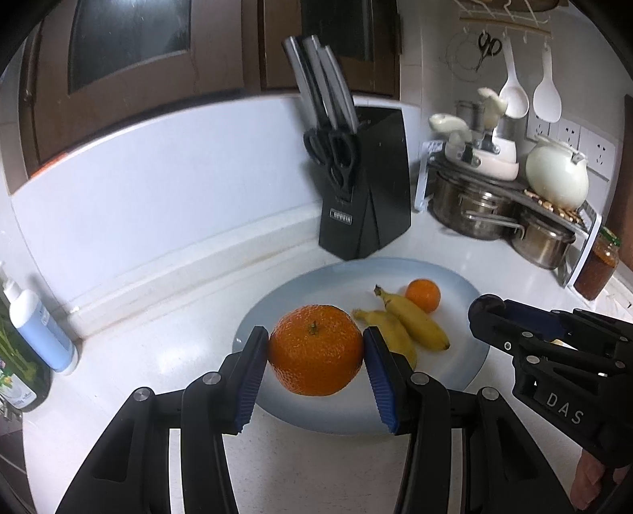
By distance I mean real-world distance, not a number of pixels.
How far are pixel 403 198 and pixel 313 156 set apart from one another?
0.167m

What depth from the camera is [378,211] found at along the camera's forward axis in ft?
1.156

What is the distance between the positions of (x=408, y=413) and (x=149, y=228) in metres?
0.342

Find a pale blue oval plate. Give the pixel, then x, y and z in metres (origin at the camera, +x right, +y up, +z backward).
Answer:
(346, 414), at (0.027, -0.139, -0.185)

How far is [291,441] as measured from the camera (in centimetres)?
17.0

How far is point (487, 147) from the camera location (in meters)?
0.354

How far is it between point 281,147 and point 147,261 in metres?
0.255

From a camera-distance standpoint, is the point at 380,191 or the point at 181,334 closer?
the point at 181,334

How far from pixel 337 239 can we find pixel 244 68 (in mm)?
318

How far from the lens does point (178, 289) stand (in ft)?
1.065

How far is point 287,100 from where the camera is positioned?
304 millimetres

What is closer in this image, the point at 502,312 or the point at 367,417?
the point at 502,312

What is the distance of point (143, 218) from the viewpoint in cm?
26.3

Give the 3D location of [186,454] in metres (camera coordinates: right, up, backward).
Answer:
(-0.031, -0.046, -0.038)

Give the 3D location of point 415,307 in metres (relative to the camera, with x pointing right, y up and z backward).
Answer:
(0.111, -0.056, -0.257)

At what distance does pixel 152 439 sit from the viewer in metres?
0.044

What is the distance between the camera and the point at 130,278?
0.917 feet

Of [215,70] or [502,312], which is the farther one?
[215,70]
